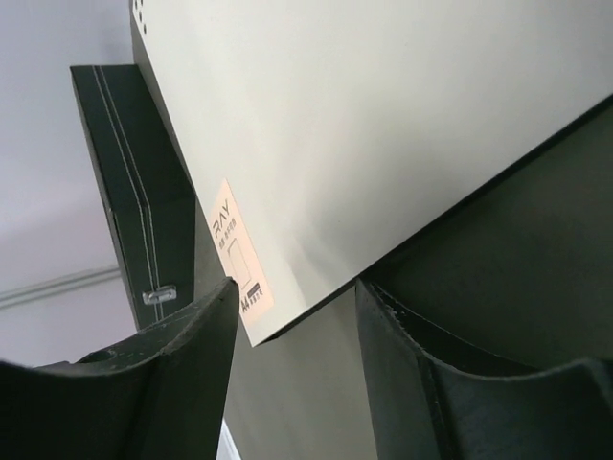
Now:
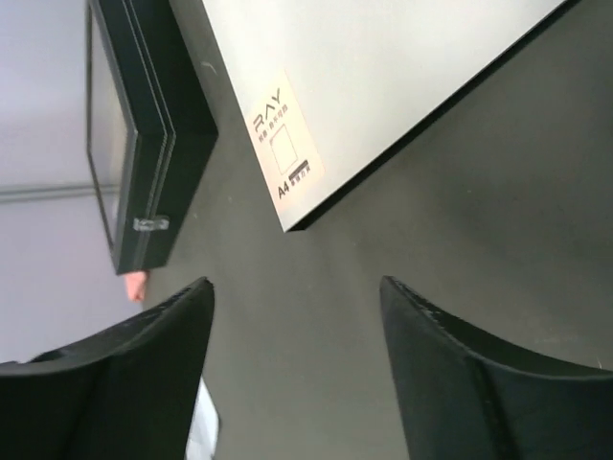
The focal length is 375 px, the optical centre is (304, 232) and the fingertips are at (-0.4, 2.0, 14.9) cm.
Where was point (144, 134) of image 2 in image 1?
[117, 211]
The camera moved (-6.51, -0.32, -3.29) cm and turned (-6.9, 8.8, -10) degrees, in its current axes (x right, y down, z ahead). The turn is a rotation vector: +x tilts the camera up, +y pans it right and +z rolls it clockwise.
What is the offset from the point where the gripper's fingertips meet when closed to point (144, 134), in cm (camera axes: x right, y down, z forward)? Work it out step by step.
Same point in image 1: (117, 211)
Lens distortion: small
Corrected for the turn = (117, 211) rotated by (6.9, -8.8, 10) degrees = (45, 119)
Shift in x = 45 - 144 = -99 px
Pixels from centre = 45 - 304 = -259 px
Depth = (focal length * move right - pixels from centre * move ahead) / shift = (375 * (-6.51) - (-259) * (-3.29)) / (-99) = (-2441.25 - 852.11) / (-99) = -3293.36 / (-99) = 33.3 cm
Right of the camera = (x - centre x) * depth / focal length = (144 - 304) * 33.3 / 375 = -14.2 cm
Down from the camera = (y - centre y) * depth / focal length = (134 - 232) * 33.3 / 375 = -8.7 cm
From the fingertips = (right, down, depth) - fingertips = (-14.2, -8.7, 33.3) - (-0.4, 2.0, 14.9) = (-13.8, -10.7, 18.4) cm
Would the fingertips close on that exact spot? no
